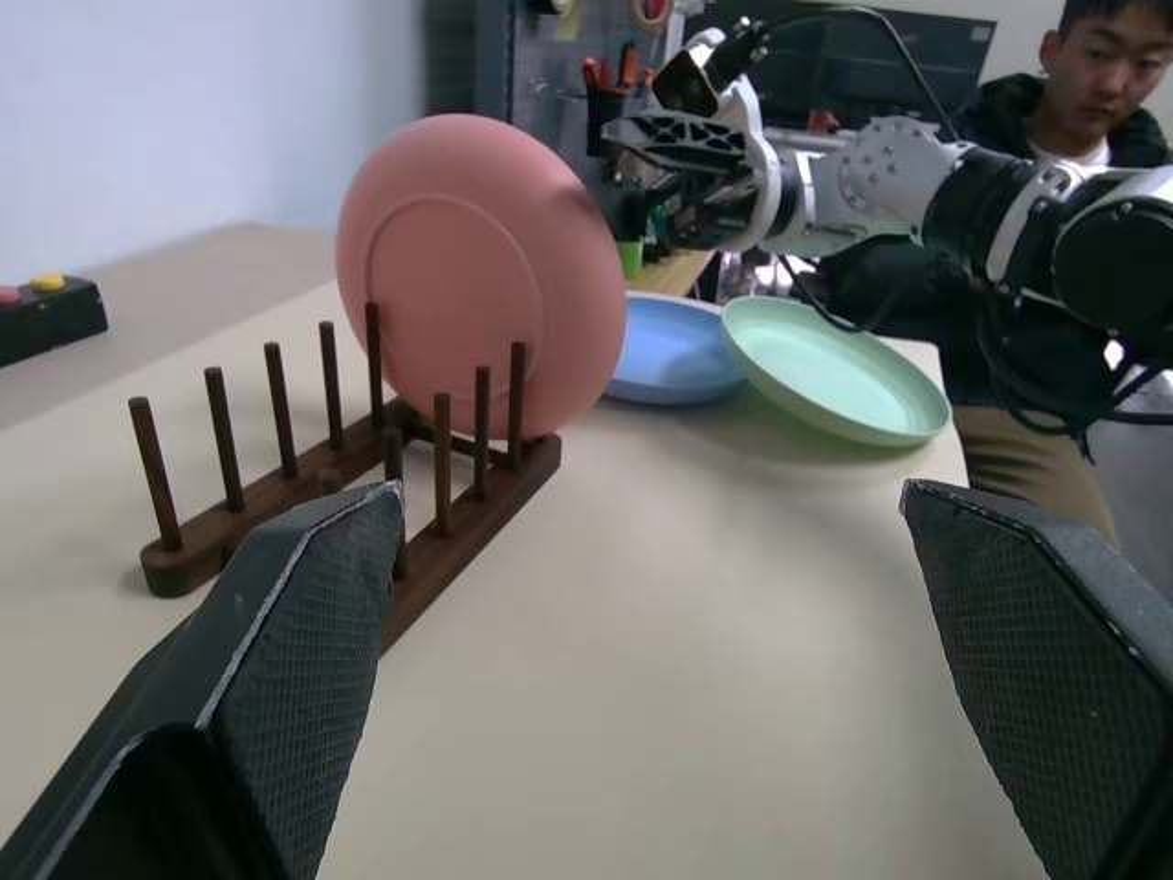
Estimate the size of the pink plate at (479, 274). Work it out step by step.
Real span ≈ 18.0 cm
Opposite edges: (390, 140), (574, 416)
Span in pixels = sqrt((574 - 390)^2 + (416 - 140)^2) = 332 px
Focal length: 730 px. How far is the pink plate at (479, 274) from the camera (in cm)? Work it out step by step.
Distance = focal length * real span / span in pixels = 730 * 18.0 / 332 = 39.6 cm
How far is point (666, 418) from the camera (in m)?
0.53
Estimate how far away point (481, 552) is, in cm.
38.4
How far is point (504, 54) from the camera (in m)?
1.13
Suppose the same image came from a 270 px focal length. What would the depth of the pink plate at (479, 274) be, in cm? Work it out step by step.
Distance = focal length * real span / span in pixels = 270 * 18.0 / 332 = 14.6 cm
